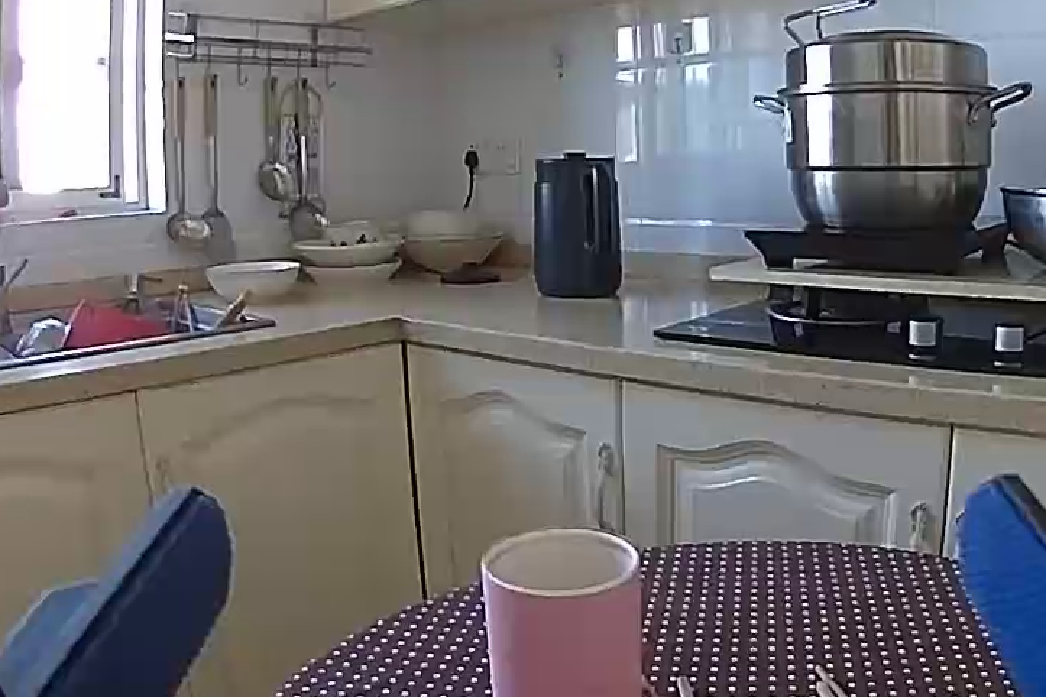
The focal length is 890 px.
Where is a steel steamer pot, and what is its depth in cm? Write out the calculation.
Location: (886, 116)
Endpoints: (833, 227), (918, 32)
Size in the image = √((918 - 833)² + (227 - 32)²) = 213 px
Real size ≈ 26.2 cm
Depth = focal length · real size / size in the image = 890 · 26.2 / 213 = 109.5 cm
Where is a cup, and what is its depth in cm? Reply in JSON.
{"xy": [564, 684], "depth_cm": 40.0}
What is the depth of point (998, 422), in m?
0.757
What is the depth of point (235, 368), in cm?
106.3
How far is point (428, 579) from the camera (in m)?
1.317
